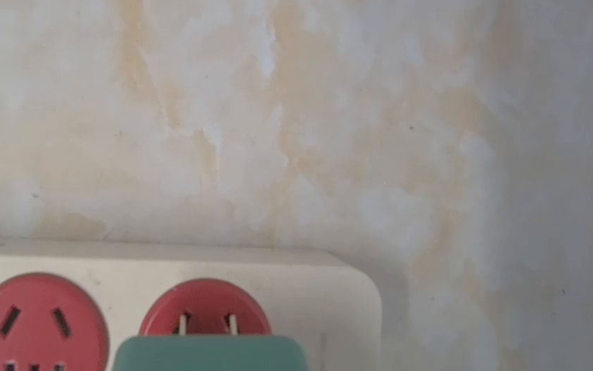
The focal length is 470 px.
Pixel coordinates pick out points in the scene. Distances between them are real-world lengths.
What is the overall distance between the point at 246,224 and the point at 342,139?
0.041 metres

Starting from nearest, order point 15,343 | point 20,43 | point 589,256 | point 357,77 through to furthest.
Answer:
1. point 15,343
2. point 20,43
3. point 357,77
4. point 589,256

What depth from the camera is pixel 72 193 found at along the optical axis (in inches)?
5.51

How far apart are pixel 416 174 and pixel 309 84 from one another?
0.045 meters

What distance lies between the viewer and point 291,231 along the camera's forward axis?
6.33 inches

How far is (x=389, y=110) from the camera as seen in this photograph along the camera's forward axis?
0.169m

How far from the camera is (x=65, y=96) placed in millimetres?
139

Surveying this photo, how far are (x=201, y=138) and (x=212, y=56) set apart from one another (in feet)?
0.083

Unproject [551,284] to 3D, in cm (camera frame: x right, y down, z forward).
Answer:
(8.1, 3.1, 18.7)

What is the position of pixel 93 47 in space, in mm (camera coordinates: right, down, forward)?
(-65, -41, 141)

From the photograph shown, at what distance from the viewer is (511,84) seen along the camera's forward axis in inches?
7.14

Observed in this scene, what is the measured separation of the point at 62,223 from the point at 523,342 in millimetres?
158

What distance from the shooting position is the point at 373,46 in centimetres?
16.7

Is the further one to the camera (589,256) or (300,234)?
(589,256)

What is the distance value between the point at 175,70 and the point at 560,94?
130 mm

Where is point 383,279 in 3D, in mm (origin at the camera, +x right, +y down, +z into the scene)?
(26, 29, 170)

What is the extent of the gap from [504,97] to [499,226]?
40 millimetres

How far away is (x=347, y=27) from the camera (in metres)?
0.165

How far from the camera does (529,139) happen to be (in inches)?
7.22

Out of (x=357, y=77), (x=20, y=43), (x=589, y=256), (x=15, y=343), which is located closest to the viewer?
(x=15, y=343)

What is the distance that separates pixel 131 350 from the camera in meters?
0.088

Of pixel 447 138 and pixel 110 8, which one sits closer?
pixel 110 8

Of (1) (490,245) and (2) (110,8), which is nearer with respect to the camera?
(2) (110,8)
